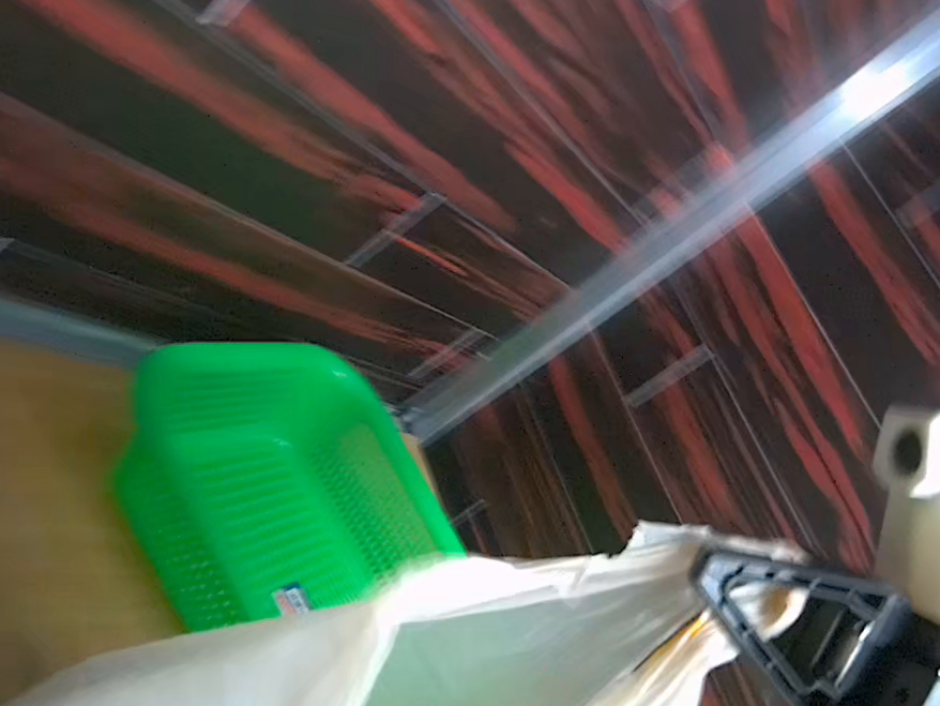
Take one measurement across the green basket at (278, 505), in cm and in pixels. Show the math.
Real span ≈ 24.1 cm
Edge pixels: (138, 538), (388, 413)
Apparent span = √((388 − 138)² + (538 − 413)²) = 280 px
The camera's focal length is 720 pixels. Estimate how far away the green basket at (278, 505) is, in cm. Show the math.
Depth = focal length × real span ÷ apparent span = 720 × 24.1 ÷ 280 = 62.0 cm
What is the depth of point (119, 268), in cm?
55.0
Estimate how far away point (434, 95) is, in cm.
52.9
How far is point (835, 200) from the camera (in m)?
0.758
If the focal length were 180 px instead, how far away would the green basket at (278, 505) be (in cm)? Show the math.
Depth = focal length × real span ÷ apparent span = 180 × 24.1 ÷ 280 = 15.5 cm
